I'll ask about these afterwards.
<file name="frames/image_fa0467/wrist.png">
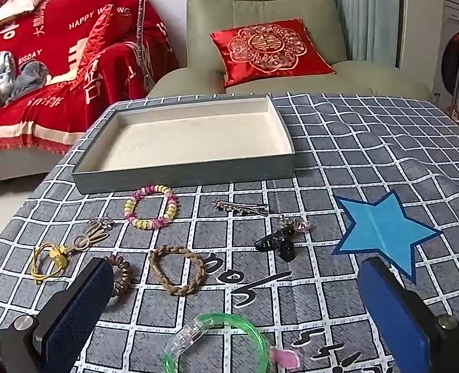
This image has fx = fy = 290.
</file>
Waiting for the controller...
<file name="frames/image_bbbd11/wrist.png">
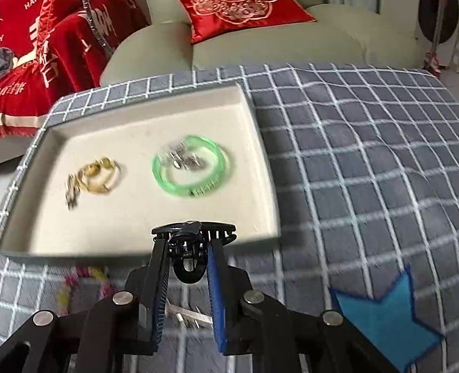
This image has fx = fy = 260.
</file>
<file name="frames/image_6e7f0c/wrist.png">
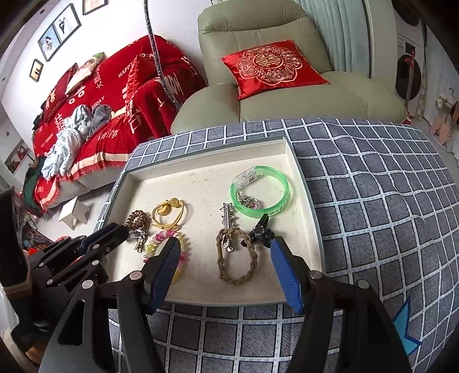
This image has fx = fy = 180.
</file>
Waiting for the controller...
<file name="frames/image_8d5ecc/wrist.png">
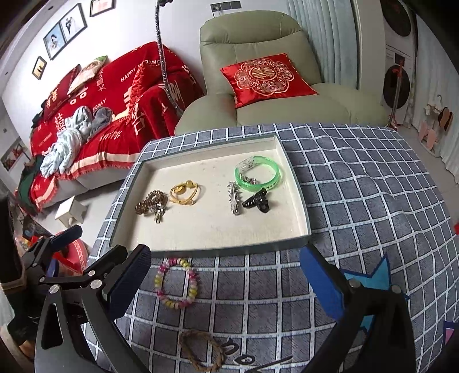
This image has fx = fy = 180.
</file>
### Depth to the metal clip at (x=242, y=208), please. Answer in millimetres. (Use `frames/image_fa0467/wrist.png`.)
316 millimeters

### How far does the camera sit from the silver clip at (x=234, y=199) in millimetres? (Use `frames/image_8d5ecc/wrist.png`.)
265 millimeters

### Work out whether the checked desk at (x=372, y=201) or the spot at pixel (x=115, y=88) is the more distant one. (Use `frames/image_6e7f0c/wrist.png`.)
the spot at pixel (x=115, y=88)

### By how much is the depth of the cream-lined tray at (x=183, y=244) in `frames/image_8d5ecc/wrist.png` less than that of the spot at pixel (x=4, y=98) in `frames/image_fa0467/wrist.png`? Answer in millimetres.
867 millimeters

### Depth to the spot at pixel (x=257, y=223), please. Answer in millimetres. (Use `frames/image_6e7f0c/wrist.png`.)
202 millimeters

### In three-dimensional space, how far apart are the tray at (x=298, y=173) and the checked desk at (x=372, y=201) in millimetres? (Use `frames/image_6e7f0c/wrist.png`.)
114 millimeters

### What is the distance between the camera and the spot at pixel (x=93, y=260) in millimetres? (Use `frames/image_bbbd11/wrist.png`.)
196 millimeters

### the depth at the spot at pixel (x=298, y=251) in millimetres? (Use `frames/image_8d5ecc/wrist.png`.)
202 millimeters

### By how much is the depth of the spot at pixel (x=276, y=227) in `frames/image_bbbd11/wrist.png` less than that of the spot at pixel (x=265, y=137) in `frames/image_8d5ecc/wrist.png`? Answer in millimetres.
119 millimeters

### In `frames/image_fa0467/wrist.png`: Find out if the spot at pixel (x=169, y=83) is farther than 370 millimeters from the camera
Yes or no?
yes

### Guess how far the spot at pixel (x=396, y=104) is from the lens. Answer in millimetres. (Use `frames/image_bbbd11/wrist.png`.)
316 millimeters

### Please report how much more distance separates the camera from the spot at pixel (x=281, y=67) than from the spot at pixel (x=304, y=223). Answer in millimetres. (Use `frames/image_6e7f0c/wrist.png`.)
404 millimeters

